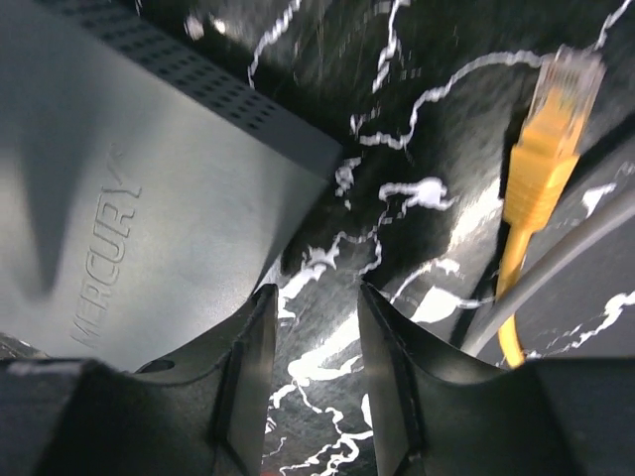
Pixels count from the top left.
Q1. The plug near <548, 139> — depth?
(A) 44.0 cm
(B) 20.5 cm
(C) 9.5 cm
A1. (C)

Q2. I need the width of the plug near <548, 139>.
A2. 1.3 cm.

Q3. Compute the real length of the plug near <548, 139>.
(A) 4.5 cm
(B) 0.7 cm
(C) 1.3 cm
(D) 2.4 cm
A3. (A)

